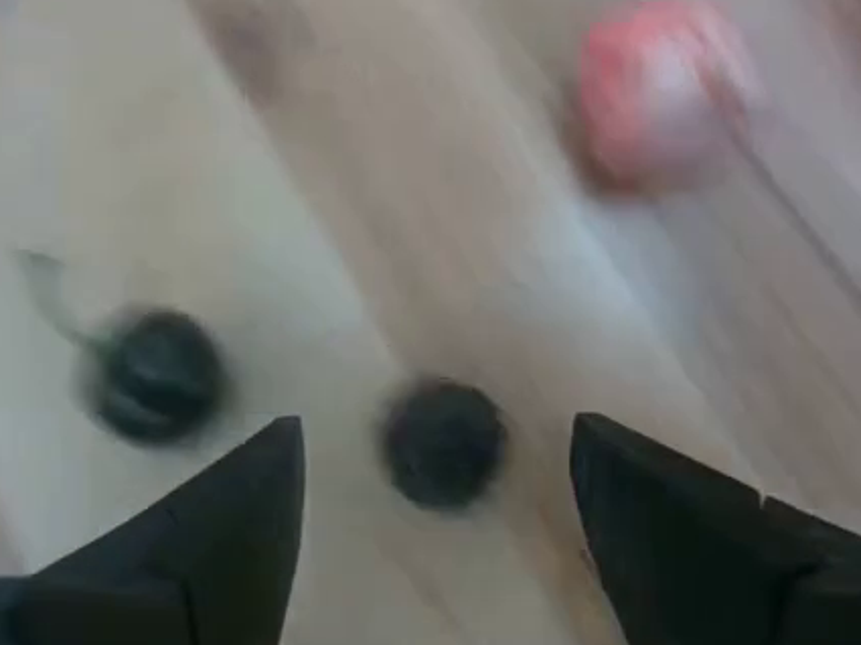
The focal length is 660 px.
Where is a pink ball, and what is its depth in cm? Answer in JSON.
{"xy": [669, 82], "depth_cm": 10.4}
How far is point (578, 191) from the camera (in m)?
0.126
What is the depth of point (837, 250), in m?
0.119
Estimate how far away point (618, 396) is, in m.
0.121
